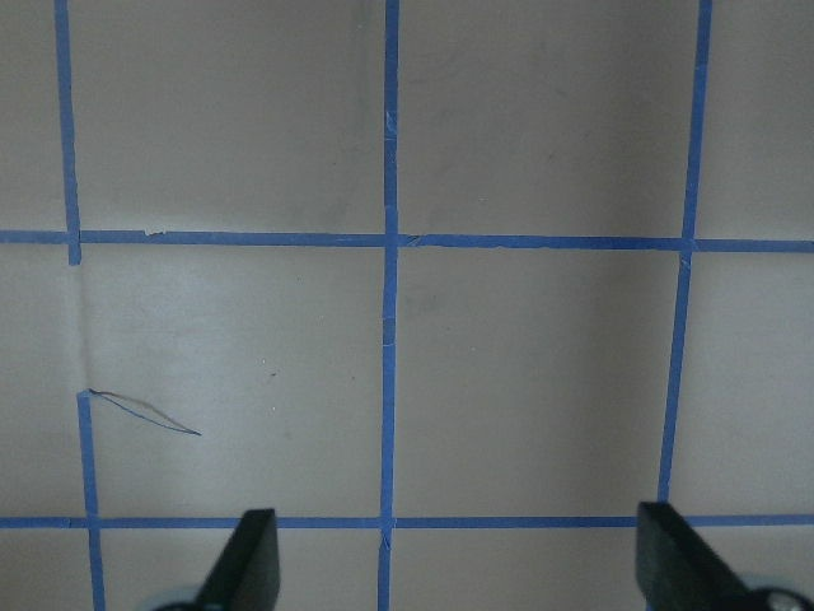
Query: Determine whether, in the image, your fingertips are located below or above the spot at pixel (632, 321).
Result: Below.
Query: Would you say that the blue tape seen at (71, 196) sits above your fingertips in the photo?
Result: Yes.
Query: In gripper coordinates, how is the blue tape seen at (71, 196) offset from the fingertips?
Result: 0.271 m left / 0.108 m up / 0.303 m forward.
